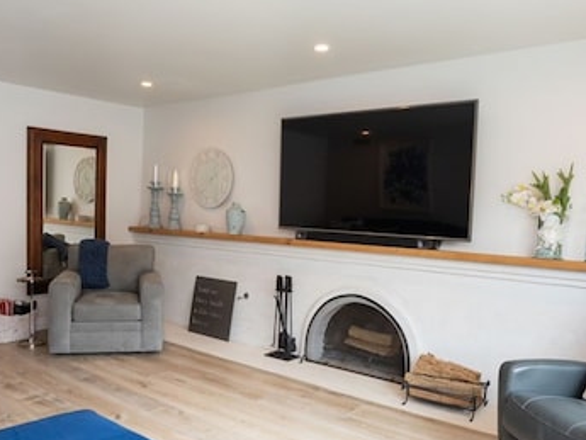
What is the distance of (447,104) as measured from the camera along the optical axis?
365 centimetres

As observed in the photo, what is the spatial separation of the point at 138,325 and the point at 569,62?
3.56 meters

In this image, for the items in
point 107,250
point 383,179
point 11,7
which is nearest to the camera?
point 11,7

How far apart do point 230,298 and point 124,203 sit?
177 centimetres

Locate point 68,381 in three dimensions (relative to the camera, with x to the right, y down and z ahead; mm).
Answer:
(-1568, 1129, 3566)

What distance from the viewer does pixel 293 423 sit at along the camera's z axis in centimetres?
306

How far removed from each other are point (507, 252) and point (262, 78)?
7.56ft

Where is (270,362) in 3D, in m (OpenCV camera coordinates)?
(-0.18, 1.15, 4.22)

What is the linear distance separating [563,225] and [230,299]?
2796 mm

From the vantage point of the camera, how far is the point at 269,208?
4.76 m

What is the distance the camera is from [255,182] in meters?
4.87

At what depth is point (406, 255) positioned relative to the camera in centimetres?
374

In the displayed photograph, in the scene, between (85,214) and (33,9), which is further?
(85,214)

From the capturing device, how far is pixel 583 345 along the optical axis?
312 cm

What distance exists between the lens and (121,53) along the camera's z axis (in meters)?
3.67

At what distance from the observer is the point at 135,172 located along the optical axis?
19.1ft

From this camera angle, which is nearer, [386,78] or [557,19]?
[557,19]

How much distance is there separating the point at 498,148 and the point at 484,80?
1.52 feet

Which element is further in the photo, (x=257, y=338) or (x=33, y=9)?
(x=257, y=338)

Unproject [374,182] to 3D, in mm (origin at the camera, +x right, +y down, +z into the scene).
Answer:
(595, -270, 3995)

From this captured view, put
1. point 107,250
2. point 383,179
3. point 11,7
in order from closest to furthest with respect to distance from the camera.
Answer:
point 11,7
point 383,179
point 107,250

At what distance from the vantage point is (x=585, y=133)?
3288 mm

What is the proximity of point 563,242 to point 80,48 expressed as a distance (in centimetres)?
334
